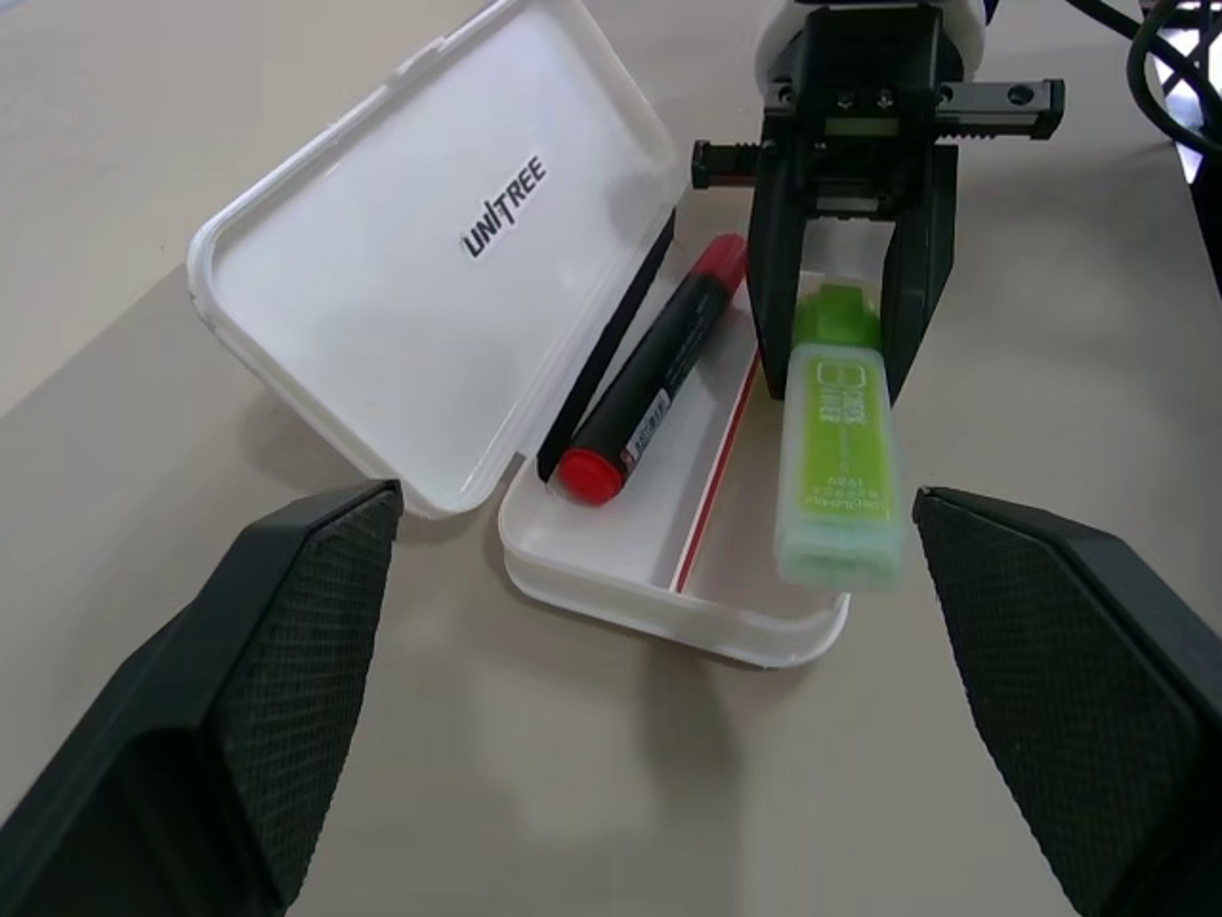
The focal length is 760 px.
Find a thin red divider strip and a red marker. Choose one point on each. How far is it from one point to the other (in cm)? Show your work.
Thin red divider strip: at (715, 478), depth ~ 21.0 cm
Red marker: at (652, 375), depth ~ 22.1 cm
Difference in the image plane ~ 3.4 cm
Depth difference = 22.1 - 21.0 = 1.1 cm
Straight-line distance = sqrt(difference in the image plane**2 + depth difference**2) = sqrt(3.4**2 + 1.1**2) = 3.6 cm
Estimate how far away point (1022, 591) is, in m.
0.08
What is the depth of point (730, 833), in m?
0.15
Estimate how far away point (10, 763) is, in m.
0.17
